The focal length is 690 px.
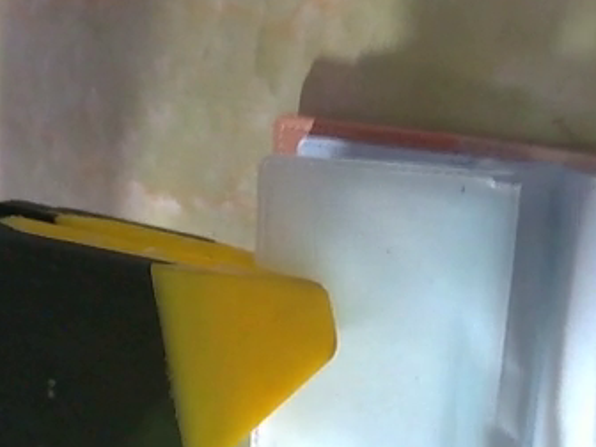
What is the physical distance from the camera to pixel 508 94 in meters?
0.140

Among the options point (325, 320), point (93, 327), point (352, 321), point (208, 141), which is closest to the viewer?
point (93, 327)

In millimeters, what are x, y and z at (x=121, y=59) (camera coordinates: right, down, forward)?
(-65, -60, 257)

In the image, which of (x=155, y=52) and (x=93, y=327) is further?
(x=155, y=52)

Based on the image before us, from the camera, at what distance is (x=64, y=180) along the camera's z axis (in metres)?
0.305

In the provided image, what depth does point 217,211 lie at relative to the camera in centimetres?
22.3

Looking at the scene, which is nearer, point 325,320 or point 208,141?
point 325,320

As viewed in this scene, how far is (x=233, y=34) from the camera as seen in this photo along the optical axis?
8.09 inches

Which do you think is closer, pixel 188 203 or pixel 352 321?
pixel 352 321

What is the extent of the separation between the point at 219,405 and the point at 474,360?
0.056 m

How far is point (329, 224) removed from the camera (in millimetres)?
152

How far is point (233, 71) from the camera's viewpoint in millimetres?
208

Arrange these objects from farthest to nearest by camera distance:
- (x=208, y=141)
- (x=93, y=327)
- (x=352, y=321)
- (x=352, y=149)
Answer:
(x=208, y=141)
(x=352, y=149)
(x=352, y=321)
(x=93, y=327)

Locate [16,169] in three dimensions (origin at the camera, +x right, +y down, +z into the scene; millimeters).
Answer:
(-139, -27, 346)

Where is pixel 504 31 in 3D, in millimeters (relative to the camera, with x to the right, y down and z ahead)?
(42, -39, 139)

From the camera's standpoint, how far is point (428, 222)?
0.461ft

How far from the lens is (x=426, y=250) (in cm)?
14.2

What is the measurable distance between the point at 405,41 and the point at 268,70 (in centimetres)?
4.9

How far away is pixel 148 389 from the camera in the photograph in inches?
4.29

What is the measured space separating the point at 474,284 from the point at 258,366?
48 millimetres

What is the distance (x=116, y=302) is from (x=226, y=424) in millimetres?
27
